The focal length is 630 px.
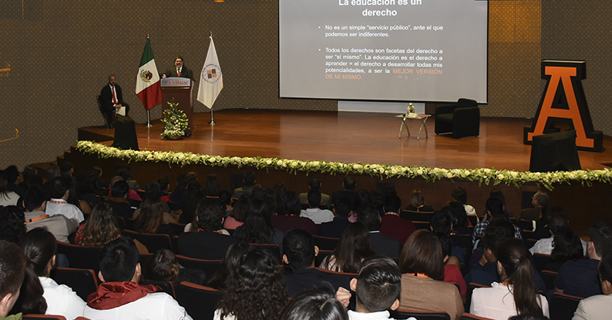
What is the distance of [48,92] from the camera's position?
11.4m

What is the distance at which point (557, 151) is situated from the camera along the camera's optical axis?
766cm

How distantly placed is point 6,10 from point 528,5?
9.89 metres

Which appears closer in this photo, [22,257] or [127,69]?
[22,257]

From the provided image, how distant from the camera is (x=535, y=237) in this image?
5270mm

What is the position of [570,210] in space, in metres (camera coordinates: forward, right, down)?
(7.42, 3.14, 0.60)

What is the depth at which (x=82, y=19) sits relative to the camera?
11.8 metres

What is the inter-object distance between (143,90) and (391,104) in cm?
542

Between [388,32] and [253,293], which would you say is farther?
[388,32]

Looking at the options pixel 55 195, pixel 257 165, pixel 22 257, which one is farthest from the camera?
pixel 257 165

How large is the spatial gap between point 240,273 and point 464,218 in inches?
132

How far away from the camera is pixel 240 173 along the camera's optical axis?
27.7 feet

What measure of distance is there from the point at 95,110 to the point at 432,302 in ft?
34.3

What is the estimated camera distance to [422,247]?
11.1 feet

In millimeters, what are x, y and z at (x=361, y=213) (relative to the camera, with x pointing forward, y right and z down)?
(4755, 424, 409)

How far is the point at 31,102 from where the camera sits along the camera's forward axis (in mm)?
11114

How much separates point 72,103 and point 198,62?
11.3ft

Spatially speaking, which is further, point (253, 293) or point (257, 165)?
point (257, 165)

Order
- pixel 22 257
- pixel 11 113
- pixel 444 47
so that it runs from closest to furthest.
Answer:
pixel 22 257, pixel 11 113, pixel 444 47

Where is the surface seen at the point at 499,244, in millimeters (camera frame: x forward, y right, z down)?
(3343, 1035, 453)

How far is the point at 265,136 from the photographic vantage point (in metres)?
10.7

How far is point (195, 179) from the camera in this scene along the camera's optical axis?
687cm

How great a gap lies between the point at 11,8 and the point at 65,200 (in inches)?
254
